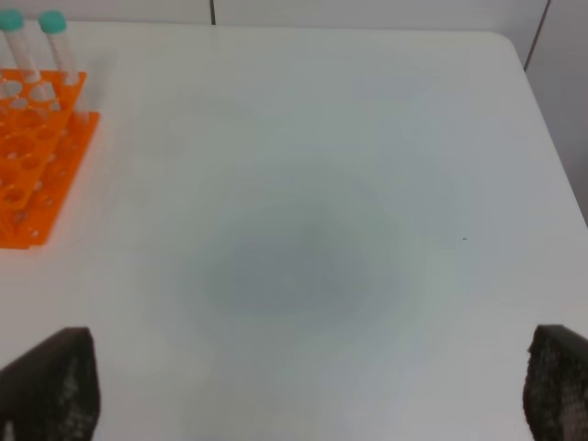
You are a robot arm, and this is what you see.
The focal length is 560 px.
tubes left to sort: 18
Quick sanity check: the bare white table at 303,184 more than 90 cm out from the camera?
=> No.
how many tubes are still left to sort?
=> 18 tubes
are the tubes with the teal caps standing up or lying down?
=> they're standing upright in the orange holders.
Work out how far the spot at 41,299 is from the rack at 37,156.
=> 11.4 cm.
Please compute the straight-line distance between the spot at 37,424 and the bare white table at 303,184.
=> 40.6 cm.
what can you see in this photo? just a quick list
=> orange racks, capped clear tubes, a white table, dark gripper tips
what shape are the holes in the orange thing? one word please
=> round
